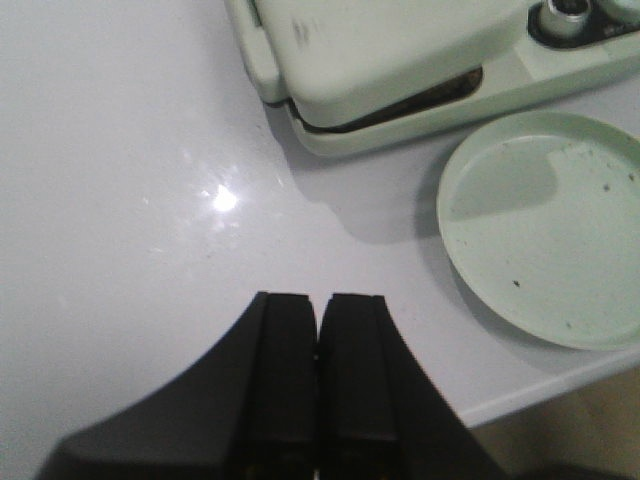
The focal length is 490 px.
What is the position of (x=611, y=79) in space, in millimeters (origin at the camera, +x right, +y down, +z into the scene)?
(231, -110, 394)

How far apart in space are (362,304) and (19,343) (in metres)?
0.347

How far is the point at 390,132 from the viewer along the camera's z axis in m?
0.363

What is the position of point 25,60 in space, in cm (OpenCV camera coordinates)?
(-28.7, -15.3, 48.0)

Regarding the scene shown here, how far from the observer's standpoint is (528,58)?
369 mm

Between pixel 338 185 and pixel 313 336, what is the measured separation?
0.310 metres

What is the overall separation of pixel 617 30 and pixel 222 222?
0.336 metres

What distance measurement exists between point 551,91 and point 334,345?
35.8 cm

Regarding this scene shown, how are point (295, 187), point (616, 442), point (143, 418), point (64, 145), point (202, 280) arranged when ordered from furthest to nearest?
point (616, 442)
point (64, 145)
point (295, 187)
point (202, 280)
point (143, 418)

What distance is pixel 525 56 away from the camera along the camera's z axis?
0.370 m

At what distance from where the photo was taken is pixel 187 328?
14.14 inches

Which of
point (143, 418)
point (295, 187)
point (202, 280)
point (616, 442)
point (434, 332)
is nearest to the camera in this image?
point (143, 418)

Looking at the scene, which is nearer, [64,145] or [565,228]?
[565,228]

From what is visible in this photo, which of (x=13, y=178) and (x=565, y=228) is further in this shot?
(x=13, y=178)

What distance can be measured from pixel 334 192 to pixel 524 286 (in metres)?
0.159

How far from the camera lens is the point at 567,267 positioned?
0.357m

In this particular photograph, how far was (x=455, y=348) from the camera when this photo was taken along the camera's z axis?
34.4 centimetres

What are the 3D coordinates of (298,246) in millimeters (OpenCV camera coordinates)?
(-18, 22, 383)

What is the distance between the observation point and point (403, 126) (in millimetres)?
361

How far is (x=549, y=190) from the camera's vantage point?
384 mm

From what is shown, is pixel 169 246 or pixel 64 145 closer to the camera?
pixel 169 246

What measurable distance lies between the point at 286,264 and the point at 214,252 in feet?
0.190

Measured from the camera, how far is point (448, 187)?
1.254 ft
